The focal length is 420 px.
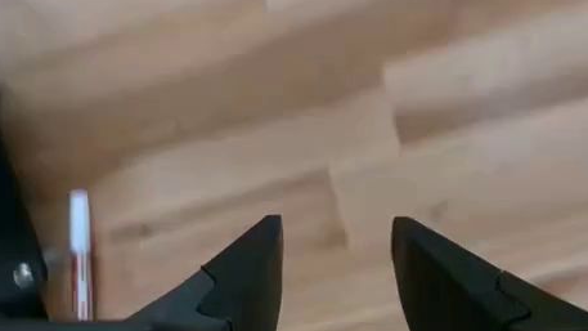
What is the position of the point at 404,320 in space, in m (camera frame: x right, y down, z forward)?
(0.063, 0.088, 0.235)

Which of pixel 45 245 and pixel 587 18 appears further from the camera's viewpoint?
pixel 45 245

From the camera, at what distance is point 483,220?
8.85 inches

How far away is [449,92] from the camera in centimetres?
21.7

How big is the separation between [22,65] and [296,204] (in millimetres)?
168

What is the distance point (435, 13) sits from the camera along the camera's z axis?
21.3cm

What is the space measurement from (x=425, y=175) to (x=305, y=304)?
9.9 cm

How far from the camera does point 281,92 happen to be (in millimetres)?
223

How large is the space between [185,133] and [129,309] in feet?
0.36

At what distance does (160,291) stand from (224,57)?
0.14 m

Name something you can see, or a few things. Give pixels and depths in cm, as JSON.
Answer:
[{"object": "stray marker", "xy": [80, 254], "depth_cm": 23.9}]

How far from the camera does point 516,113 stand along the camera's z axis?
8.52 inches

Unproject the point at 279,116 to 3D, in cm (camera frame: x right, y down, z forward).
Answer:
(-0.7, -2.6, 22.5)

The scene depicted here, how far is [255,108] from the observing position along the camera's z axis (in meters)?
0.23

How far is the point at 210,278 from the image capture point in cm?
7.1

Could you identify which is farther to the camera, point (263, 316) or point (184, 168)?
point (184, 168)

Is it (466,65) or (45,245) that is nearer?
(466,65)

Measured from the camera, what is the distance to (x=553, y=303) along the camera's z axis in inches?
2.50
